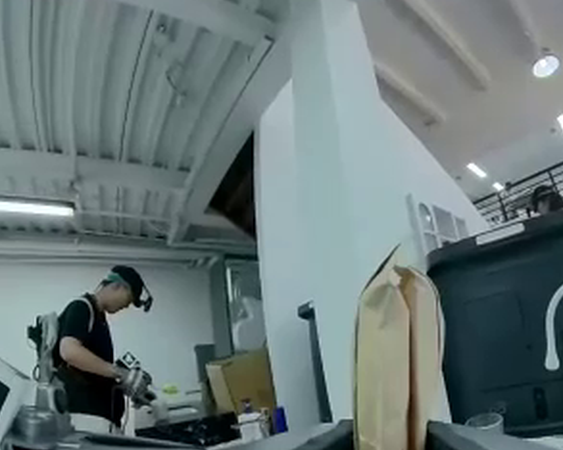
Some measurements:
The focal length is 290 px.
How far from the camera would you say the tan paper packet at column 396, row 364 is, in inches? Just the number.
2.8
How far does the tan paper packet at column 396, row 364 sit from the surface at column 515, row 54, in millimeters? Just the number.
6404
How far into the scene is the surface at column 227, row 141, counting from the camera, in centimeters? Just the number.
233.5
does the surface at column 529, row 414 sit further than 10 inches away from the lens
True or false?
True.
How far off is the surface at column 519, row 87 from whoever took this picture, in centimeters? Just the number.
427.2
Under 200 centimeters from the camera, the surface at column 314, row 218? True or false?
True.
